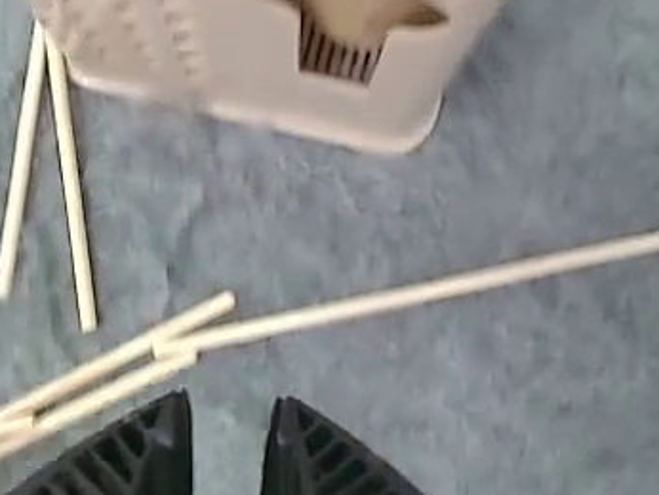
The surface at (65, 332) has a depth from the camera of 0.308m.
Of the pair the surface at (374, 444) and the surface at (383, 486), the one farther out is the surface at (374, 444).
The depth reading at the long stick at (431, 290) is 0.318m.
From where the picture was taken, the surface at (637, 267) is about 0.325m away.
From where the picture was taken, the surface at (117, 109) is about 0.322m away.
